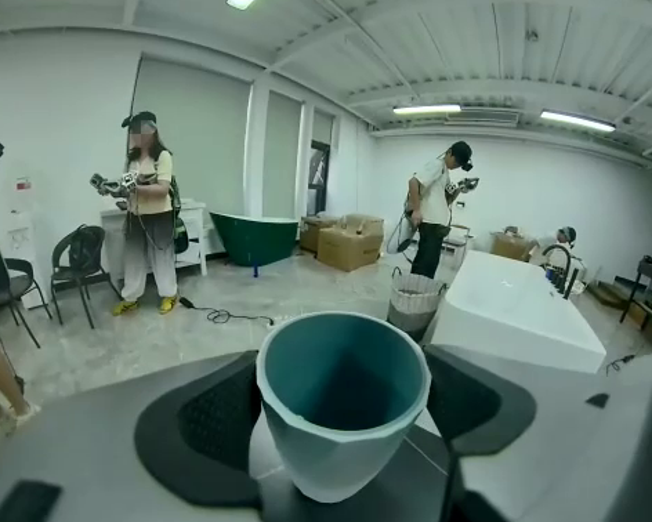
Query: Report the depth value at point (x=297, y=152). Answer in metres.
Result: 3.31 m.
Query: Distance of point (x=504, y=174) from the lens in metres?
Result: 3.03 m.
Query: depth from camera for point (x=500, y=124)
Answer in metres.
Result: 2.51 m.
Query: Estimate the real-world distance between point (x=229, y=203) and point (x=504, y=174). Answer in metres.
Result: 4.86 m.
Query: How far back from the lens is point (x=482, y=173) in metres?
Result: 3.29 m.
Query: What's the z-distance of point (x=229, y=203) from the camera in metres?
Result: 2.75 m.
Query: Point (x=241, y=182) is how far from the camera in metres?
Result: 2.78 m.
